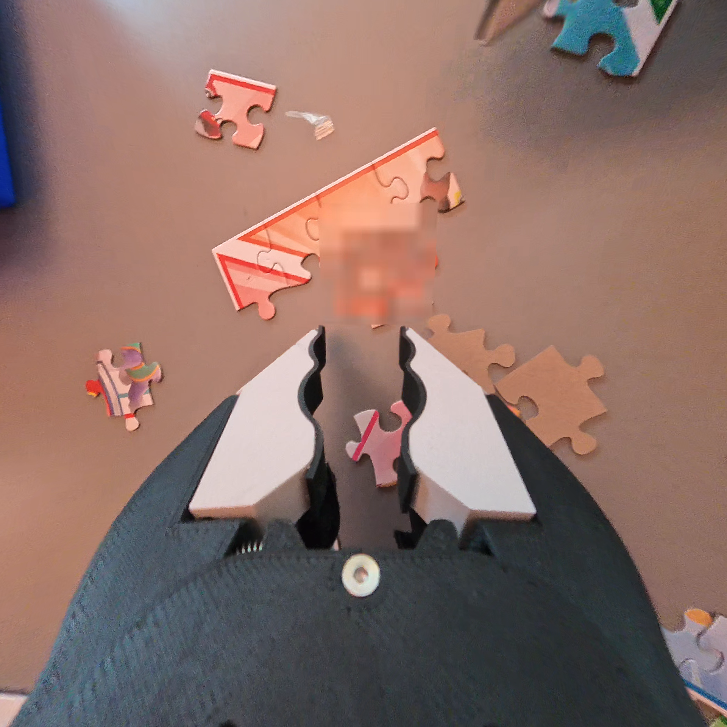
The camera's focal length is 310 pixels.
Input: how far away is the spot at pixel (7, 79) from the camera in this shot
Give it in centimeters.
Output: 18.8 cm
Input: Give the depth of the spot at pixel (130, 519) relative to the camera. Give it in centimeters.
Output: 6.1 cm
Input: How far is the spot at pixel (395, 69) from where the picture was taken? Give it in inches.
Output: 5.9 in
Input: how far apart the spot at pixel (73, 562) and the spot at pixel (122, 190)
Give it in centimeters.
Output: 23.6 cm
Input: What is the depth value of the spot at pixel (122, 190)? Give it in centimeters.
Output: 17.9 cm
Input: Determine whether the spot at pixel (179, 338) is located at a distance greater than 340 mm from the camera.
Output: nope
